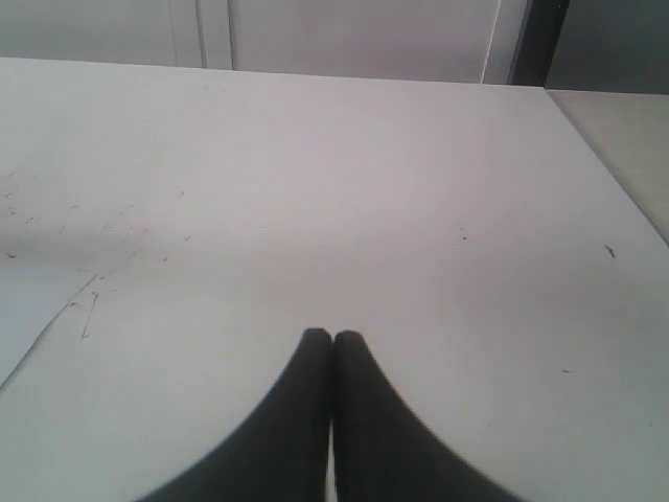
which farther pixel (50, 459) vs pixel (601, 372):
pixel (601, 372)
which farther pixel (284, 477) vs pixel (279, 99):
pixel (279, 99)
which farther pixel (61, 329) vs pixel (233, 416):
pixel (61, 329)
